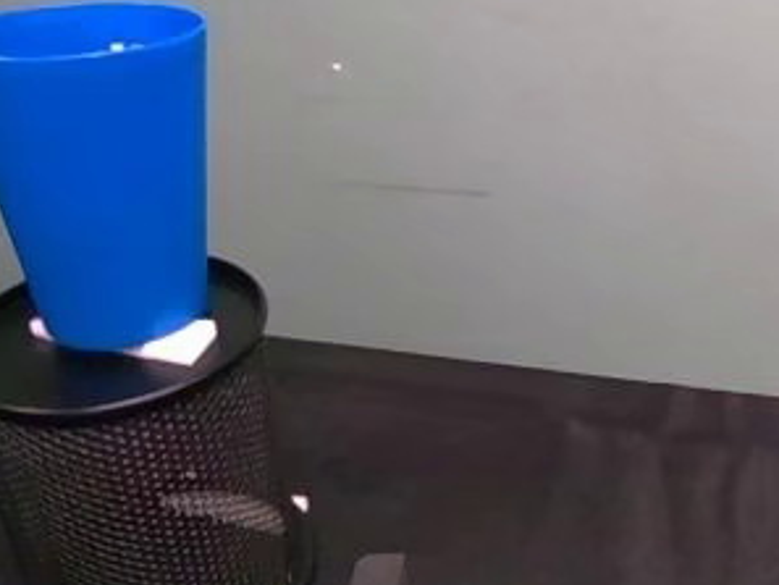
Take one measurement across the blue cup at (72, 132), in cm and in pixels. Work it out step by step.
Actual size: about 9.2 cm
Edge pixels: (72, 3), (72, 344)
Size in the image = 344 - 3 = 341 px
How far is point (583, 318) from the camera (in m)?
0.787
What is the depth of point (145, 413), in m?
0.254
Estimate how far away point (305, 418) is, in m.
0.414
